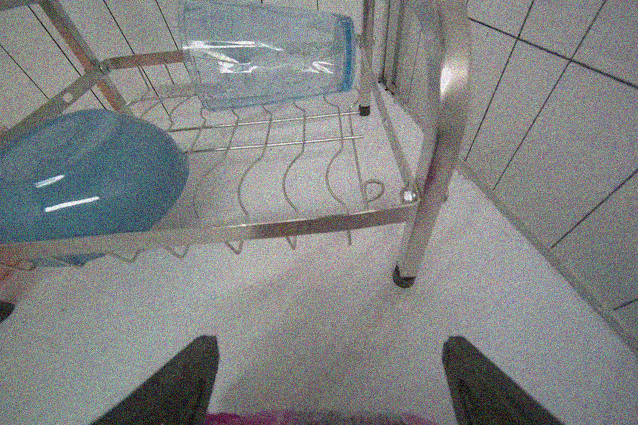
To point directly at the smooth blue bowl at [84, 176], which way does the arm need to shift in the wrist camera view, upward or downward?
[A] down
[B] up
[B]
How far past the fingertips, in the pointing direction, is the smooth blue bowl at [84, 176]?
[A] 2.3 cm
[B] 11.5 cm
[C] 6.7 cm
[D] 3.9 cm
[C]
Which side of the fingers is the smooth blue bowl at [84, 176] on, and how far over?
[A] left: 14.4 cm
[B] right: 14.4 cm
[A]
